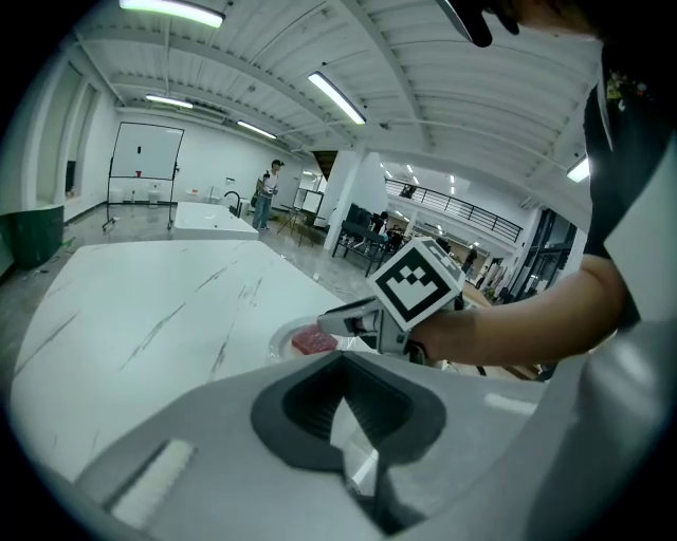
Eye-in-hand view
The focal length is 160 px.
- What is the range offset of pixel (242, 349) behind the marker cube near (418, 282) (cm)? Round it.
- 8 centimetres.
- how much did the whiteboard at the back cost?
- i can't tell its price from a photo.
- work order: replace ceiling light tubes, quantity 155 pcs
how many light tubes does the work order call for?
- 155 pcs
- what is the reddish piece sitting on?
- it's on a round plate on the marble-look table.
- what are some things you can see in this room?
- tables, a whiteboard, a marker cube, people, ceiling lights
